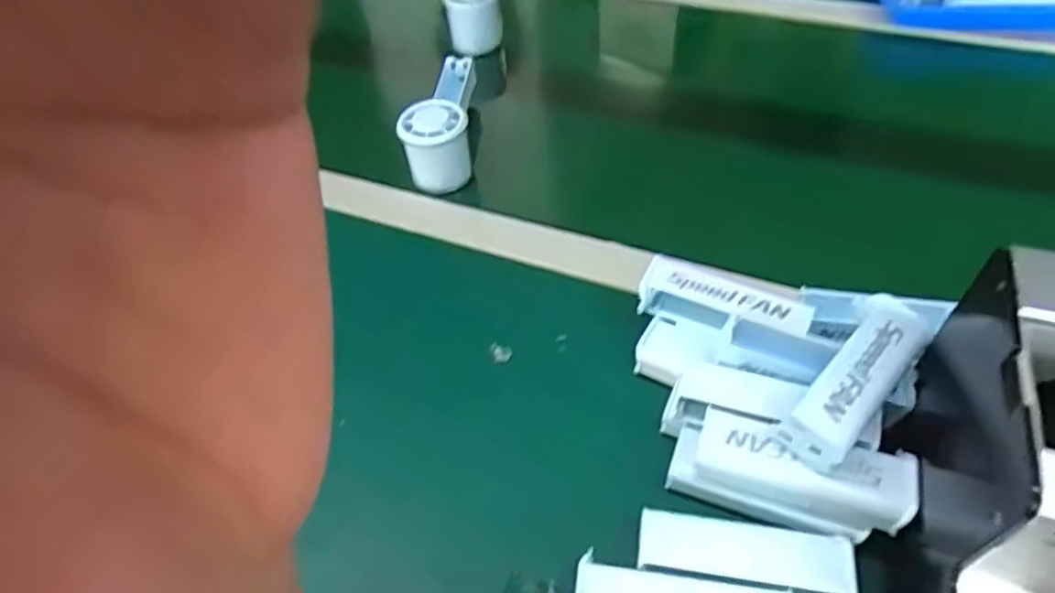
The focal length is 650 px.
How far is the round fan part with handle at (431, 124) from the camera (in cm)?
58.8
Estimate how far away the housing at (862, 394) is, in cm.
33.4
